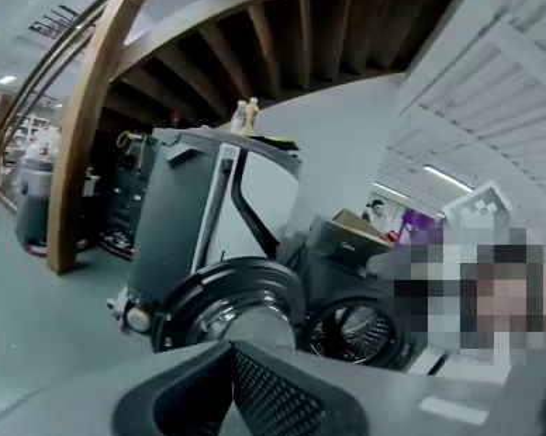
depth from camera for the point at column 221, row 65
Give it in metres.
1.277 m
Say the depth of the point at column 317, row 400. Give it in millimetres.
58 mm
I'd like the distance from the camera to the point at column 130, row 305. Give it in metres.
0.901 m
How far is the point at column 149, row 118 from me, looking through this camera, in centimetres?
158.2 cm
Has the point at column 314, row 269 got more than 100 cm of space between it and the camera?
nope
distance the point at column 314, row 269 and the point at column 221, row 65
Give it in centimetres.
141.6 cm
